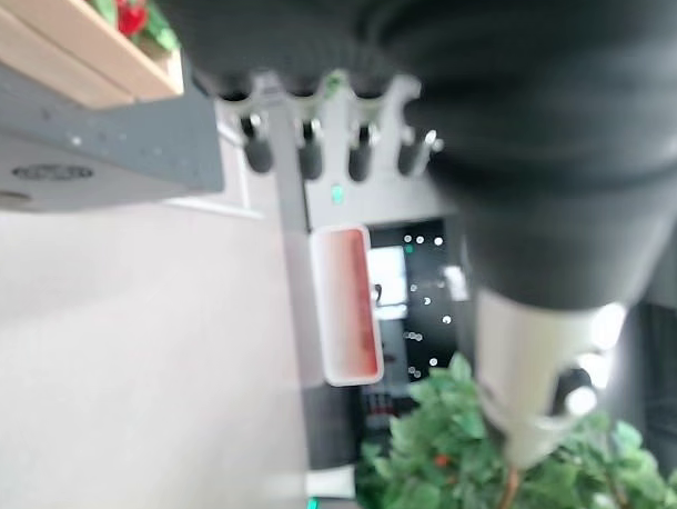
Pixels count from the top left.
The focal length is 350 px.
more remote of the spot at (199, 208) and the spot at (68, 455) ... the spot at (199, 208)
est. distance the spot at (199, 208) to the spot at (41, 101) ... 59 centimeters
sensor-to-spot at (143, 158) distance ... 42 centimeters
